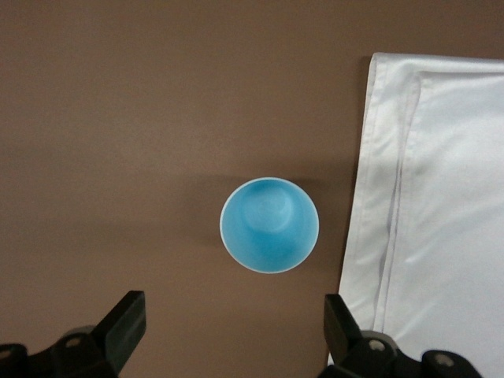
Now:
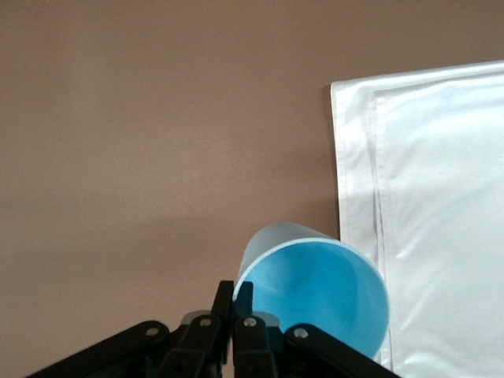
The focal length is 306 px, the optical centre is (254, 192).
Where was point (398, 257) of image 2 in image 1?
[407, 261]
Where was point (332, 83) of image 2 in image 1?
[375, 54]
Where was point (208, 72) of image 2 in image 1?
[234, 13]
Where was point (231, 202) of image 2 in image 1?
[234, 169]
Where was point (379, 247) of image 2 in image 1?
[389, 248]
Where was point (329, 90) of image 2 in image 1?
[369, 61]
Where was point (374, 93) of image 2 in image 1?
[420, 73]
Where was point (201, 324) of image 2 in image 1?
on the gripper
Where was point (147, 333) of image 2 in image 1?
on the gripper
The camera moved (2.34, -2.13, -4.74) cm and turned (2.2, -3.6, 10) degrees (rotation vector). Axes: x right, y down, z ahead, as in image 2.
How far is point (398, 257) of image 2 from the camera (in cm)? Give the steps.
Match in image 1: (407, 261)
Lens distortion: small
With the camera's turn undone = (407, 261) rotated by (-2.2, 3.6, -10) degrees = (444, 245)
Disparity in x = 444 − 398 = 46 px
Pixels from centre = 444 − 254 = 190 px
Depth = (focal length × move right − pixels from centre × move ahead) / disparity = (306 × 2.34 − 190 × (-4.74)) / 46 = (716.04 − (-900.6)) / 46 = 1616.64 / 46 = 35.1 cm
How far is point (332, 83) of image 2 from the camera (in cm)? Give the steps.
Match in image 1: (375, 54)
Lens distortion: small
With the camera's turn undone = (375, 54) rotated by (-2.2, 3.6, -10) degrees = (370, 44)
Disparity in y = 44 − 83 = -39 px
Pixels from centre = 44 − 192 = -148 px
Depth = (focal length × move down − pixels from centre × move ahead) / disparity = (306 × (-2.13) − (-148) × (-4.74)) / (-39) = (-651.78 − 701.52) / (-39) = -1353.3 / (-39) = 34.7 cm
